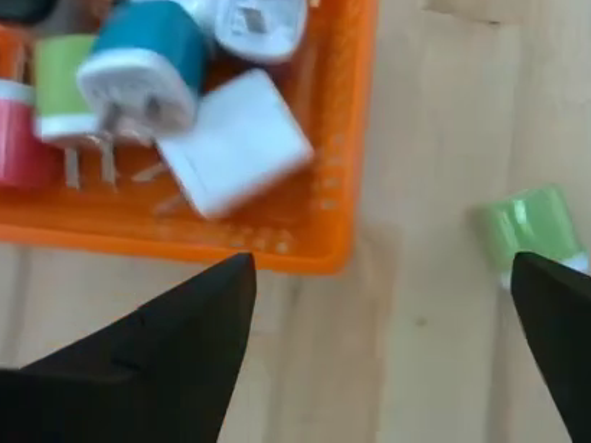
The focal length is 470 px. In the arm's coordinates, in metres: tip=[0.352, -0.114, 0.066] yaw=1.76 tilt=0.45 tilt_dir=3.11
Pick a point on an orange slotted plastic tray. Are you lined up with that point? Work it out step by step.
Orange slotted plastic tray: at (294, 225)
Going straight down, the gripper lands at: (352, 253)
Gap right in the image ≈ -0.022 m
Gap up in the image ≈ 0.010 m
Image right, in the arm's axes = (cos(yaw), sin(yaw)) = (cos(1.76), sin(1.76)) = (-0.188, 0.982)
Image up, in the arm's axes = (-sin(yaw), cos(yaw)) = (-0.982, -0.188)
Move = gap right × image right + gap up × image up = -0.022 × (-0.188, 0.982) + 0.010 × (-0.982, -0.188) = (-0.006, -0.023) m
New position = tip + move = (0.352, -0.114) + (-0.006, -0.023) = (0.346, -0.137) m
Distance to move = √((-0.006)² + (-0.023)²) = 0.024 m
Lined up (within 0.02 m)? 0.024 ≥ 0.02, so no
